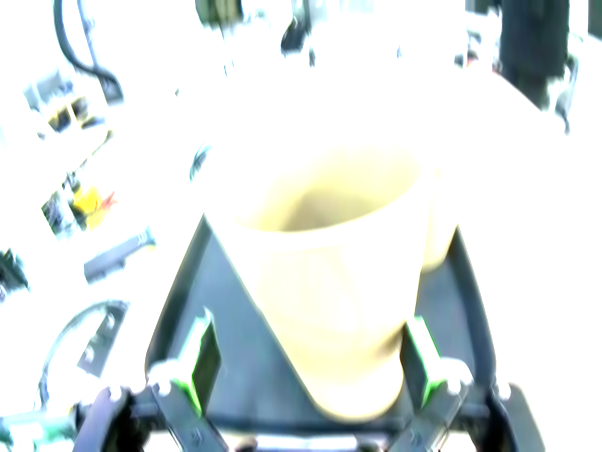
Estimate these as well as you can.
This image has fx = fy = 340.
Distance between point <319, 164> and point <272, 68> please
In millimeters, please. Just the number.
4019
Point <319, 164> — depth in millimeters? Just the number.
151
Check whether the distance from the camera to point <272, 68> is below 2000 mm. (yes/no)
no
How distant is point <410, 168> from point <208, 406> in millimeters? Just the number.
206
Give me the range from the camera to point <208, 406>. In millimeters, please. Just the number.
218
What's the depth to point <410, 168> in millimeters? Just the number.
132
